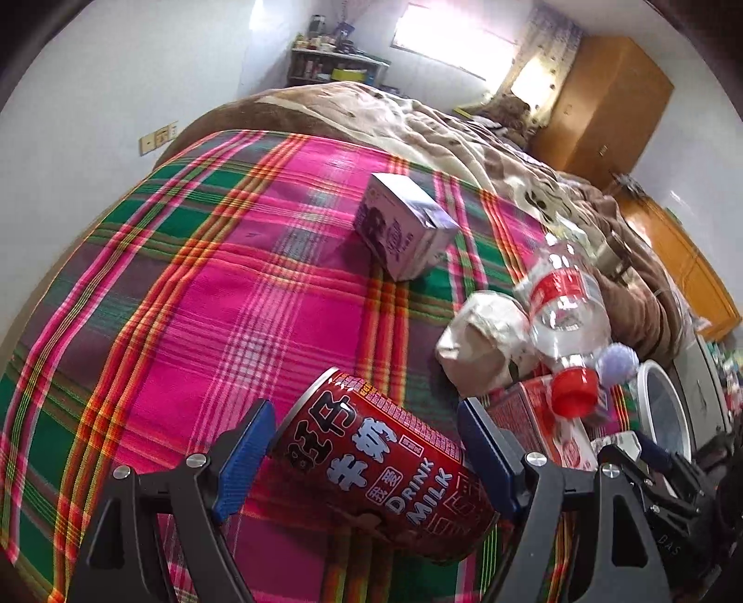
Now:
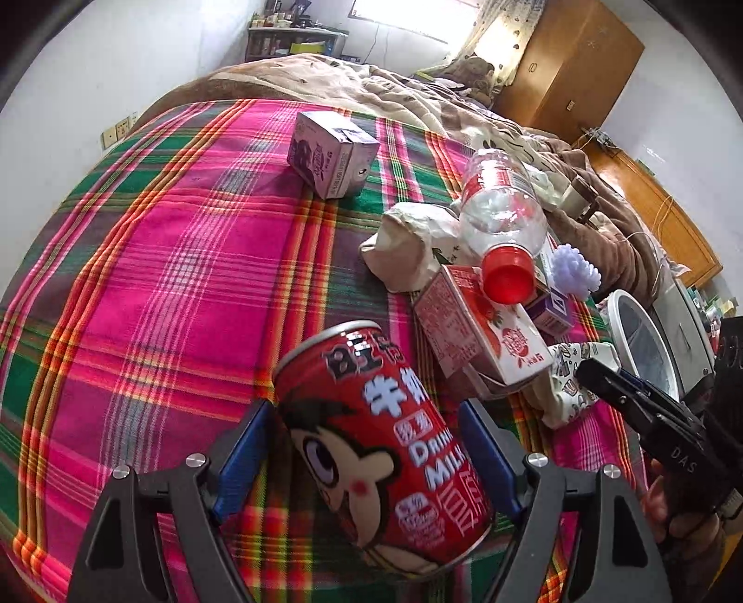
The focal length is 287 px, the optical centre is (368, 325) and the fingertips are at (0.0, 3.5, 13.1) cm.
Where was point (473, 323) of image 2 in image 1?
[542, 443]
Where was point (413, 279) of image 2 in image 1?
[486, 387]
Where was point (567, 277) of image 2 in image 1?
[614, 375]
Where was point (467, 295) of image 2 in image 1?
[538, 414]
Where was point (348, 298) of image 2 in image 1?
[423, 406]
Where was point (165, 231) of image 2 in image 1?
[221, 301]
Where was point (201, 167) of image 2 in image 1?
[257, 219]
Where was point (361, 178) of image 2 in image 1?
[436, 261]
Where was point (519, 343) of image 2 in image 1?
[573, 453]
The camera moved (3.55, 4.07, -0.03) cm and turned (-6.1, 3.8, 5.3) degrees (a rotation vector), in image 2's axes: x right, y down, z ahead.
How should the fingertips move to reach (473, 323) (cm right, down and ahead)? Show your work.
In image 1: (542, 443)
Lens distortion: too large to triangulate
Estimated depth ≈ 12.8 cm
Right of the camera ≈ 4.9 cm
Down from the camera ≈ -0.1 cm
From the fingertips = (right, down, depth) − fingertips = (4.9, -0.1, 12.8) − (0.0, 3.5, 13.1) = (4.9, -3.6, -0.3) cm
Between the fingers? no
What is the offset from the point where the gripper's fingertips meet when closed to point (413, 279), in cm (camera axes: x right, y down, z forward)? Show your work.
In image 1: (486, 387)
Lens distortion: too large to triangulate
Estimated depth ≈ 16.3 cm
Right of the camera = (x − centre x) × depth ÷ focal length = (413 − 368) × 16.3 ÷ 287 = 2.6 cm
Down from the camera = (y − centre y) × depth ÷ focal length = (279 − 325) × 16.3 ÷ 287 = -2.6 cm
From the fingertips = (right, down, depth) − fingertips = (2.6, -2.6, 16.3) − (0.0, 3.5, 13.1) = (2.6, -6.1, 3.2) cm
Between the fingers? no
